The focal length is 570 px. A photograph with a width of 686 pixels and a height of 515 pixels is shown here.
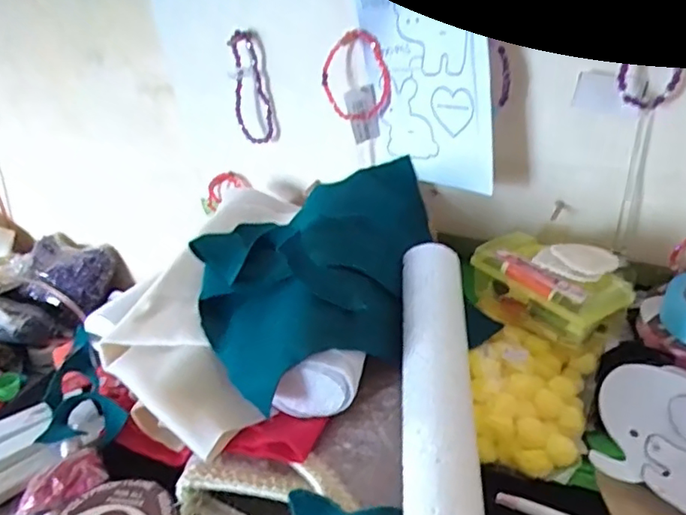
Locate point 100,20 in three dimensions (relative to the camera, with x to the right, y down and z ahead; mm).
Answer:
(-311, -304, 737)

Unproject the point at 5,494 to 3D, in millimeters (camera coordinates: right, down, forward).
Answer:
(-276, 194, 470)

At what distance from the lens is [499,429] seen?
429 mm

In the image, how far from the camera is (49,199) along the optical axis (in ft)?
3.509

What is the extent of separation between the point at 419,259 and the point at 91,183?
0.736 metres

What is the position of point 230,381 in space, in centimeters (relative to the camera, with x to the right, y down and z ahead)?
(-8.8, 9.6, 44.5)

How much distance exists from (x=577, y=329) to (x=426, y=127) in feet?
0.804

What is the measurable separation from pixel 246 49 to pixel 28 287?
2.177 ft

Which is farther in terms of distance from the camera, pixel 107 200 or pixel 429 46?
pixel 107 200

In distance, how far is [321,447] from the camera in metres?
0.424

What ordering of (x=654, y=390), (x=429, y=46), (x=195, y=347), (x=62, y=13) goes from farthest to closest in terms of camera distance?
(x=62, y=13)
(x=429, y=46)
(x=195, y=347)
(x=654, y=390)

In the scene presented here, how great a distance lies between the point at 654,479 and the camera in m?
0.392

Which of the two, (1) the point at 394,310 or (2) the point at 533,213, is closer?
(1) the point at 394,310

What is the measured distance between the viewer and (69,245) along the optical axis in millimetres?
1046

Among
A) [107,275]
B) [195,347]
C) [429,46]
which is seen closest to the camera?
[195,347]

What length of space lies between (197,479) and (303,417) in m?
0.089

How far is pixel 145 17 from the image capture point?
2.414ft

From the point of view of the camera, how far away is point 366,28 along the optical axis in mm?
562

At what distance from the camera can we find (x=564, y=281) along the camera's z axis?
1.533 ft

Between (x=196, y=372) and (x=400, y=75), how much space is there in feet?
1.131

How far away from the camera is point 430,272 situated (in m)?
0.492

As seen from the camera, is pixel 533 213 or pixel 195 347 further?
pixel 533 213

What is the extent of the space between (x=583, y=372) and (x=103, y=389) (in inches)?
17.43
